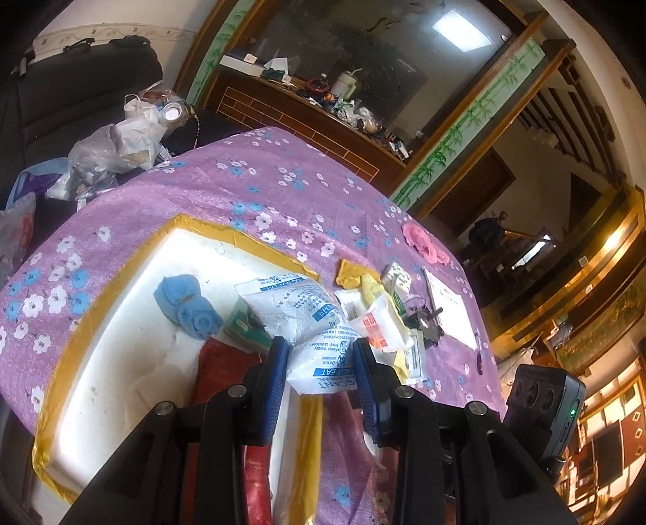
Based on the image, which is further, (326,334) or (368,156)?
(368,156)

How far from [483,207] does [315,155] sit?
16.121 feet

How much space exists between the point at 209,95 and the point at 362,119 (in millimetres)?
893

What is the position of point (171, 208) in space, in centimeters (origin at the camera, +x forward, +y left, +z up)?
(26.7, 18.8, 9.0)

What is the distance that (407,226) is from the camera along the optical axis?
2.380 feet

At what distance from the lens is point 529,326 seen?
5.407 ft

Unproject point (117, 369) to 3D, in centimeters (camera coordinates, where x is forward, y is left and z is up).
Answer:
(14.0, 16.1, -7.2)

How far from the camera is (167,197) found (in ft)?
0.87

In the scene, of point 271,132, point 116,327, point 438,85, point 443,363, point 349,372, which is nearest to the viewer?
point 349,372

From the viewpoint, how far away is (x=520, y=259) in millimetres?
3121

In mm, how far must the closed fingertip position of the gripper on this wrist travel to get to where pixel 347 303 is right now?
216

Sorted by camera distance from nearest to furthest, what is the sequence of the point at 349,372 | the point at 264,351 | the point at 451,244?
the point at 349,372
the point at 264,351
the point at 451,244

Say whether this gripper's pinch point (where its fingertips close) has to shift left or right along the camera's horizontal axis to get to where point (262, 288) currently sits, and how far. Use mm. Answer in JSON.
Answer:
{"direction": "left", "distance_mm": 29}

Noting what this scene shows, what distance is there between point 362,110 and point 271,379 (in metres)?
1.37

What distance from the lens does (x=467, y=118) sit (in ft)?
3.37

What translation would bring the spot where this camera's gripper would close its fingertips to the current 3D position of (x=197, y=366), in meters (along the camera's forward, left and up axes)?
(0.044, 0.098, -0.036)

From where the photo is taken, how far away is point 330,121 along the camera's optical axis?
107.7cm

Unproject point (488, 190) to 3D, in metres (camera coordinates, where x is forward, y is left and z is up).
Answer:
(3.884, -3.394, 1.761)

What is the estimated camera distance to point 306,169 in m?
0.59

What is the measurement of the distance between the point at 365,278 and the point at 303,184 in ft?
0.95

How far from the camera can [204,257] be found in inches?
10.43

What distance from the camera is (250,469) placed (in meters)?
0.13

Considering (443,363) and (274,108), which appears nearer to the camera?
(443,363)

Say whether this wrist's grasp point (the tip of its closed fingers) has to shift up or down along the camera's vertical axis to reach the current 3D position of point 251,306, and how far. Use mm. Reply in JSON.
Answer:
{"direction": "up", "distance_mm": 20}

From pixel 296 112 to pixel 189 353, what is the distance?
1.27 metres

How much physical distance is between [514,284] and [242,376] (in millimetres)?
2674

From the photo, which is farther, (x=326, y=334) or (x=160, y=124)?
(x=160, y=124)
